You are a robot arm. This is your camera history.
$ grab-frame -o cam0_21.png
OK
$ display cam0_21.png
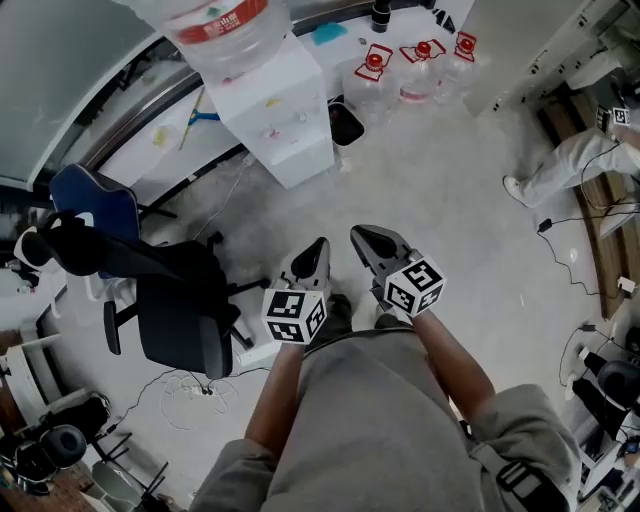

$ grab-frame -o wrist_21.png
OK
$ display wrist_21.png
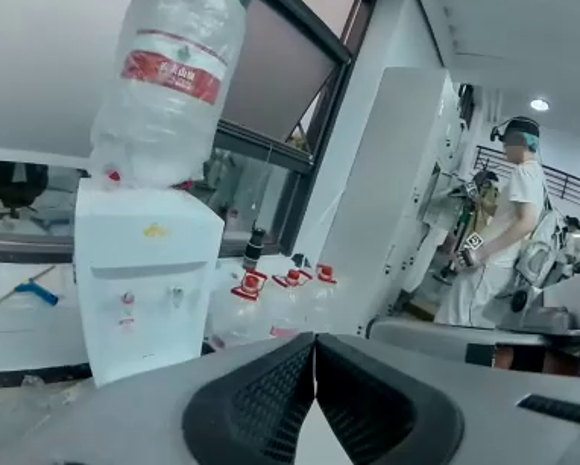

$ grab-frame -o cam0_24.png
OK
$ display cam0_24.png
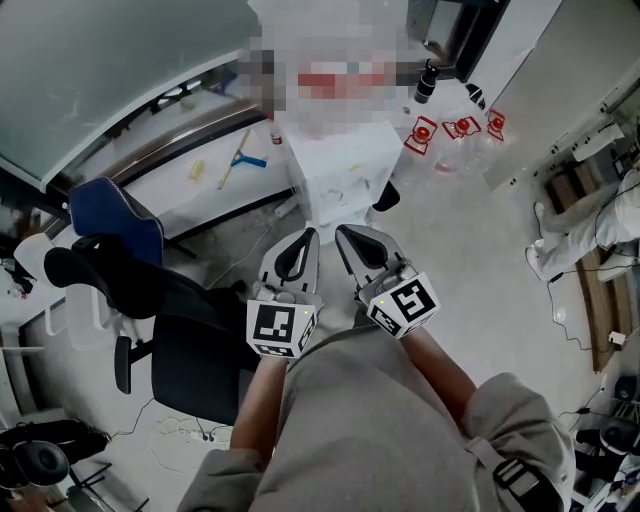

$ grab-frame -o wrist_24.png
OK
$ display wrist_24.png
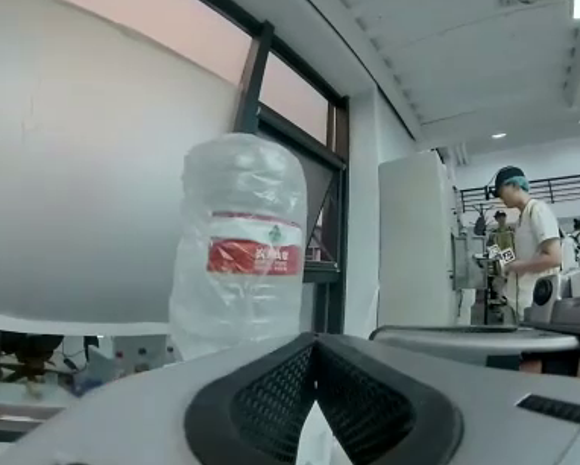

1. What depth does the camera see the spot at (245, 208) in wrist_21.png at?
About 62.5 inches
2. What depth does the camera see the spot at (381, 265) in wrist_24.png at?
About 56.2 inches
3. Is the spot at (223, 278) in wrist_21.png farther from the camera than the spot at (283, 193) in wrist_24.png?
Yes
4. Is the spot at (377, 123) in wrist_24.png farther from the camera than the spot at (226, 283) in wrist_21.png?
Yes
